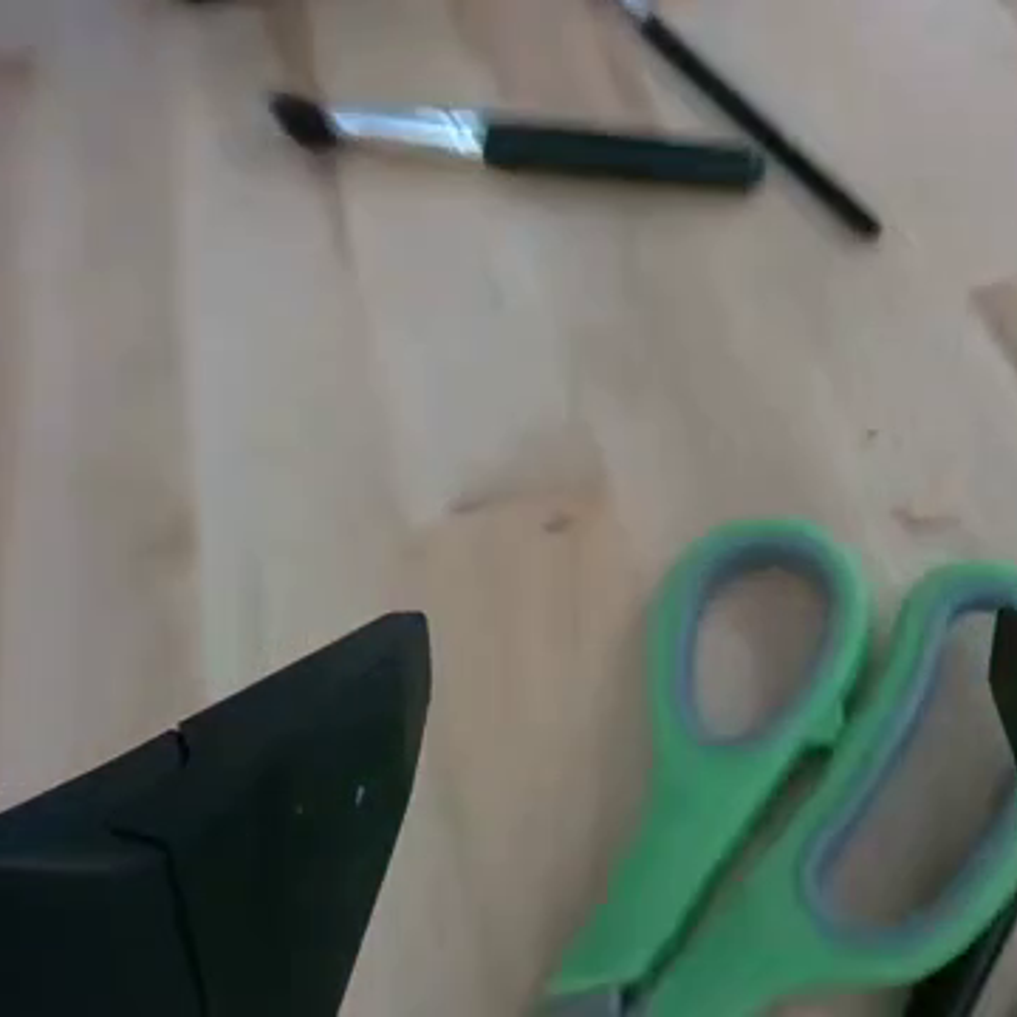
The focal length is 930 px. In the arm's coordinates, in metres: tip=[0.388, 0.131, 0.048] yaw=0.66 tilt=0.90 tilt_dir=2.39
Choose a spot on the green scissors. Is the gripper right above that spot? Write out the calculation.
Green scissors: at (775, 947)
Spot straight below the gripper: (774, 758)
Error right in the picture ≈ -0.001 m
Error up in the picture ≈ -0.028 m
Picture right, in the arm's axes = (cos(yaw), sin(yaw)) = (cos(0.66), sin(0.66)) = (0.790, 0.613)
Picture up, in the arm's axes = (-sin(yaw), cos(yaw)) = (-0.613, 0.790)
Move = error right × picture right + error up × picture up = -0.001 × (0.790, 0.613) + (-0.028) × (-0.613, 0.790) = (0.016, -0.023) m
Goal = tip + move = (0.388, 0.131) + (0.016, -0.023) = (0.404, 0.108) m
Length of the move = √(0.016² + (-0.023)²) = 0.028 m
Lined up (within 0.02 m)? 0.028 ≥ 0.02, so no
